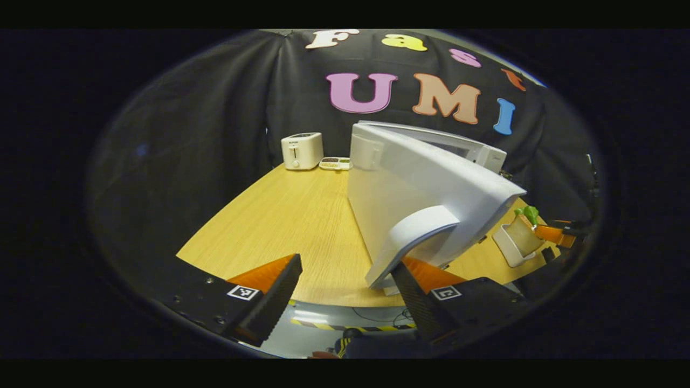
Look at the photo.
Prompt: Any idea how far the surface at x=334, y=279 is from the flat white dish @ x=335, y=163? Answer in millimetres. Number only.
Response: 538

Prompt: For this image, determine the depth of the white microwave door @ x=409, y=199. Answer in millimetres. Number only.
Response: 148

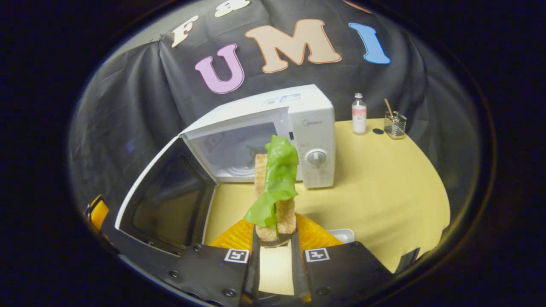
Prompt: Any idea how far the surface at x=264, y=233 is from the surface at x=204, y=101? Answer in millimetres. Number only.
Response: 845

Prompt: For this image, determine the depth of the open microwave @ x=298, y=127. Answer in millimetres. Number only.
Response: 242

